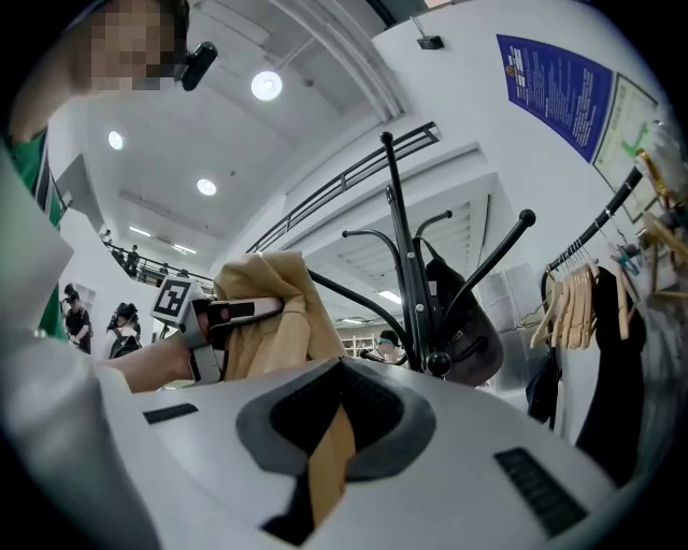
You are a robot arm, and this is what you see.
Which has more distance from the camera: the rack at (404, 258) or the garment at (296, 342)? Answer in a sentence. Of the garment at (296, 342) and the rack at (404, 258), the one farther from the camera is the rack.
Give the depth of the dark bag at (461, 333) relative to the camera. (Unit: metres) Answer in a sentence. In camera coordinates, the dark bag at (461, 333) has a depth of 0.291 m.
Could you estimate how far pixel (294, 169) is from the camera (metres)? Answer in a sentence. Looking through the camera, pixel (294, 169) is about 3.493 m away.
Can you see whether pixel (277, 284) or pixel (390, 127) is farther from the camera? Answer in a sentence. Of pixel (277, 284) and pixel (390, 127), the one with the larger depth is pixel (390, 127).
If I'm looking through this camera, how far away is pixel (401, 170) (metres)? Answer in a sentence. The range from the camera to pixel (401, 170) is 1.188 m.
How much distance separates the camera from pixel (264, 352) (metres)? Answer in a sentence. The range from the camera to pixel (264, 352) is 0.184 m.
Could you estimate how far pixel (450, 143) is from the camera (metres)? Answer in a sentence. Pixel (450, 143) appears at a camera distance of 0.951 m.
